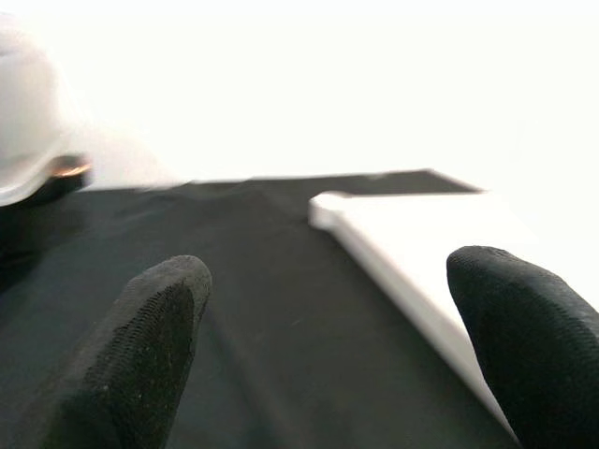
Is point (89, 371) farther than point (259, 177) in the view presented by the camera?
No

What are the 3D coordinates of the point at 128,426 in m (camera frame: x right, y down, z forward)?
(-0.028, 0.033, 0.062)

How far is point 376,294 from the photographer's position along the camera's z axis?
423mm

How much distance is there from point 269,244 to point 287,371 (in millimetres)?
206

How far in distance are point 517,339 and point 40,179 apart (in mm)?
404

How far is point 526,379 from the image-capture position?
0.071 meters

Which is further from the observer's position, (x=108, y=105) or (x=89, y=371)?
(x=108, y=105)

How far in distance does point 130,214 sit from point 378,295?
33.2 centimetres

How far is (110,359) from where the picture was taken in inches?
2.40

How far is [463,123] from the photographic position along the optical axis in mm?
810

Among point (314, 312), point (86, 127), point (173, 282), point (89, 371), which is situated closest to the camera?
point (89, 371)

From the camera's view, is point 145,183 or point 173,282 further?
point 145,183

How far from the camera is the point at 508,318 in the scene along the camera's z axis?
77 mm

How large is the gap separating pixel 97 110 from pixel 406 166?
1.975ft

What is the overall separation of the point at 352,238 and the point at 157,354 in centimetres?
43.9

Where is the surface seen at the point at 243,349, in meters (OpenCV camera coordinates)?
(-0.050, 0.110, 0.327)

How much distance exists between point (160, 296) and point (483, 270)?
0.235 feet

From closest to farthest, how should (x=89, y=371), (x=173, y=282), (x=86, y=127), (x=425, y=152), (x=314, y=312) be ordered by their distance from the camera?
(x=89, y=371)
(x=173, y=282)
(x=314, y=312)
(x=86, y=127)
(x=425, y=152)

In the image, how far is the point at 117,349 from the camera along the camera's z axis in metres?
0.063

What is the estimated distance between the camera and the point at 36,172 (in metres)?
0.345

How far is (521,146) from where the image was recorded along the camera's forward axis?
2.705ft

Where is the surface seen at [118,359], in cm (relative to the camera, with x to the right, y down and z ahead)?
(-3.0, 2.2, 6.1)

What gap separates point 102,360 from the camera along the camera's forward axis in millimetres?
60
